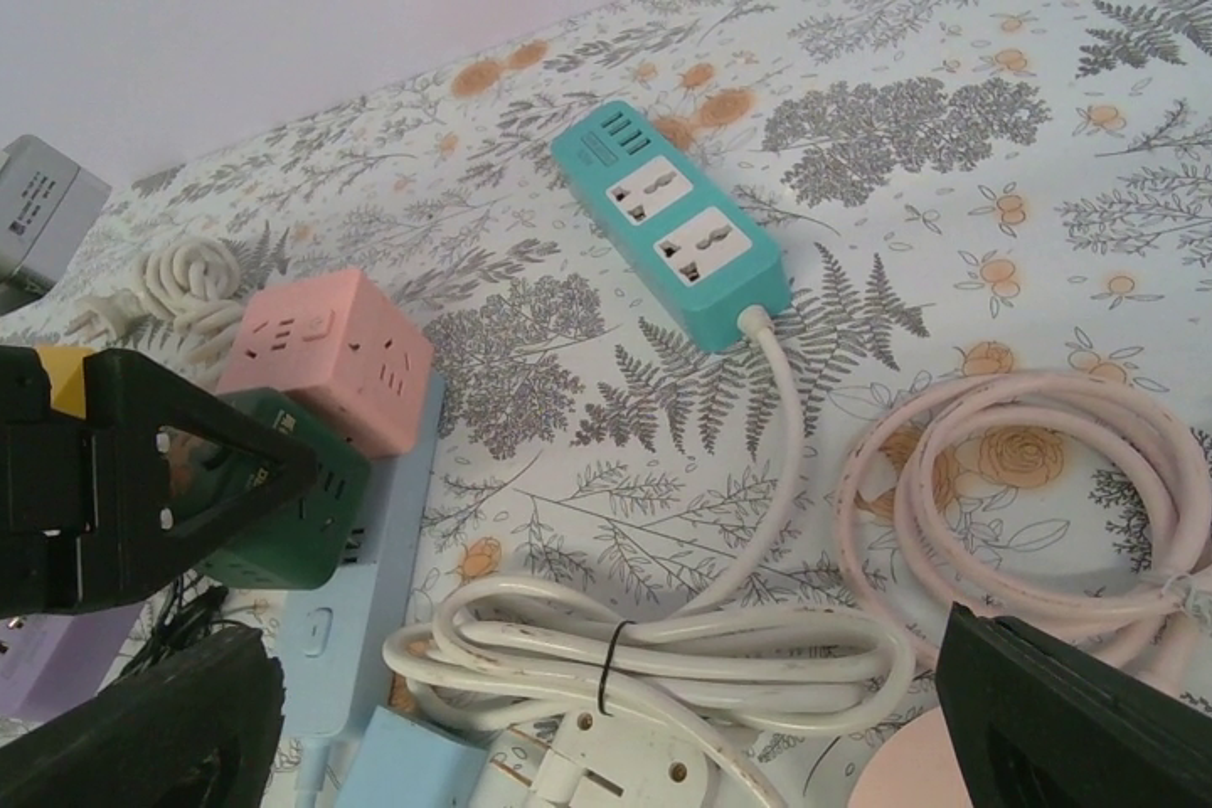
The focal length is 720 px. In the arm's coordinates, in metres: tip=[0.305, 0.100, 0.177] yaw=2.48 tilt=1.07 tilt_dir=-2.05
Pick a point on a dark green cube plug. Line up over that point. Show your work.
Dark green cube plug: at (271, 507)
Spot straight below the gripper: (795, 801)
Gap right in the picture ≈ -0.145 m
Gap up in the picture ≈ 0.079 m
Picture right, in the arm's axes = (cos(yaw), sin(yaw)) = (cos(2.48), sin(2.48)) = (-0.789, 0.614)
Picture up, in the arm's axes = (-sin(yaw), cos(yaw)) = (-0.614, -0.789)
Move = gap right * picture right + gap up * picture up = -0.145 * (-0.789, 0.614) + 0.079 * (-0.614, -0.789) = (0.066, -0.151) m
Target = tip + move = (0.305, 0.100) + (0.066, -0.151) = (0.371, -0.051) m
Distance to move = sqrt(0.066^2 + (-0.151)^2) = 0.165 m
Lined up already (within 0.02 m)? 0.165 >= 0.02, so no
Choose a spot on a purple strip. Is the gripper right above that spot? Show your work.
Purple strip: at (36, 659)
Spot straight below the gripper: (795, 801)
Gap right in the picture ≈ -0.332 m
Gap up in the picture ≈ 0.061 m
Picture right, in the arm's axes = (cos(yaw), sin(yaw)) = (cos(2.48), sin(2.48)) = (-0.789, 0.614)
Picture up, in the arm's axes = (-sin(yaw), cos(yaw)) = (-0.614, -0.789)
Move = gap right * picture right + gap up * picture up = -0.332 * (-0.789, 0.614) + 0.061 * (-0.614, -0.789) = (0.224, -0.252) m
Target = tip + move = (0.305, 0.100) + (0.224, -0.252) = (0.529, -0.152) m
Distance to move = sqrt(0.224^2 + (-0.252)^2) = 0.337 m
Lined up (within 0.02 m)? 0.337 >= 0.02, so no
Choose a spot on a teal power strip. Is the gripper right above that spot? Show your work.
Teal power strip: at (675, 228)
Spot straight below the gripper: (795, 801)
Gap right in the picture ≈ -0.019 m
Gap up in the picture ≈ 0.226 m
Picture right, in the arm's axes = (cos(yaw), sin(yaw)) = (cos(2.48), sin(2.48)) = (-0.789, 0.614)
Picture up, in the arm's axes = (-sin(yaw), cos(yaw)) = (-0.614, -0.789)
Move = gap right * picture right + gap up * picture up = -0.019 * (-0.789, 0.614) + 0.226 * (-0.614, -0.789) = (-0.124, -0.190) m
Target = tip + move = (0.305, 0.100) + (-0.124, -0.190) = (0.181, -0.090) m
Distance to move = sqrt((-0.124)^2 + (-0.190)^2) = 0.227 m
Lined up (within 0.02 m)? 0.227 >= 0.02, so no
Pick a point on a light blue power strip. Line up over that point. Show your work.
Light blue power strip: at (382, 558)
Spot straight below the gripper: (795, 801)
Gap right in the picture ≈ -0.153 m
Gap up in the picture ≈ 0.091 m
Picture right, in the arm's axes = (cos(yaw), sin(yaw)) = (cos(2.48), sin(2.48)) = (-0.789, 0.614)
Picture up, in the arm's axes = (-sin(yaw), cos(yaw)) = (-0.614, -0.789)
Move = gap right * picture right + gap up * picture up = -0.153 * (-0.789, 0.614) + 0.091 * (-0.614, -0.789) = (0.065, -0.166) m
Target = tip + move = (0.305, 0.100) + (0.065, -0.166) = (0.370, -0.066) m
Distance to move = sqrt(0.065^2 + (-0.166)^2) = 0.178 m
Lined up already (within 0.02 m)? 0.178 >= 0.02, so no
